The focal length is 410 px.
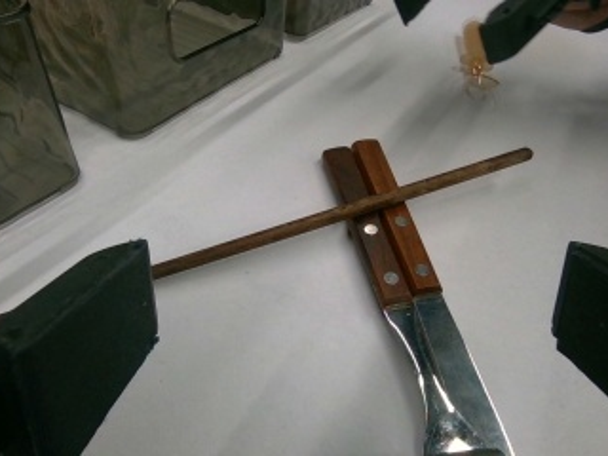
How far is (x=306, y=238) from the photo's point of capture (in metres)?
0.190

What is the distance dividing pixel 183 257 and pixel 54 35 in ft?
0.430

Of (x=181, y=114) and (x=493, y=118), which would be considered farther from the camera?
(x=493, y=118)

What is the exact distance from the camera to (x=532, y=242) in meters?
0.206

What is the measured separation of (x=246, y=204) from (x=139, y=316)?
124 mm

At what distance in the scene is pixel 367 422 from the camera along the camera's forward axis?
13.7cm

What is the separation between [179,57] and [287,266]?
12.9cm

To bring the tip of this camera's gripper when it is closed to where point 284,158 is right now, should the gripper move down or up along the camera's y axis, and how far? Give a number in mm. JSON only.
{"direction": "up", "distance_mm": 46}

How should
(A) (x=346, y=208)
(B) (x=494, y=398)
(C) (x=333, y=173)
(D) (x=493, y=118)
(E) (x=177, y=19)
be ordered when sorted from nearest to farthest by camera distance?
(B) (x=494, y=398) < (A) (x=346, y=208) < (C) (x=333, y=173) < (D) (x=493, y=118) < (E) (x=177, y=19)

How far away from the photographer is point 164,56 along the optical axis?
21.0cm

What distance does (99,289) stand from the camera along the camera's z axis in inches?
2.64

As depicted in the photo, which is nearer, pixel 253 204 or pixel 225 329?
pixel 225 329

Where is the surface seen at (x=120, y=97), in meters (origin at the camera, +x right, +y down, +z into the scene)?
(-0.090, -0.064, 0.205)

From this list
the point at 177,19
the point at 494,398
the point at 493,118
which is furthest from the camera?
the point at 177,19

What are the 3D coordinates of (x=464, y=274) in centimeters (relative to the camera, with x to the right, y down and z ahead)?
(7.3, 2.1, 18.6)

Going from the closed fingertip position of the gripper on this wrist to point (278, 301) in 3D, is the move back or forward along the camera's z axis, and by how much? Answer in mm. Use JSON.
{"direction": "forward", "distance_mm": 52}

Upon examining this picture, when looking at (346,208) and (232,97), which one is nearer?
(346,208)

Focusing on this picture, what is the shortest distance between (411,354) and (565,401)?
61 mm

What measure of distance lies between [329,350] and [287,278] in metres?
0.036

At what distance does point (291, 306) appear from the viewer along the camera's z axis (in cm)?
16.4

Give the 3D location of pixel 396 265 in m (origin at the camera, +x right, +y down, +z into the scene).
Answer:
(0.038, 0.015, 0.170)

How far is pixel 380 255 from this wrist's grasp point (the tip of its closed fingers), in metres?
0.063

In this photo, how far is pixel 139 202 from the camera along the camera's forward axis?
0.633ft

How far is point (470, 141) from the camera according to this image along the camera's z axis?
0.262 meters

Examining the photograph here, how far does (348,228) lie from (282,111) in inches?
4.05

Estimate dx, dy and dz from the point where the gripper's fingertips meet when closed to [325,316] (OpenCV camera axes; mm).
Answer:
(-5, 27, 50)

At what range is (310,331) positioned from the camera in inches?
6.21
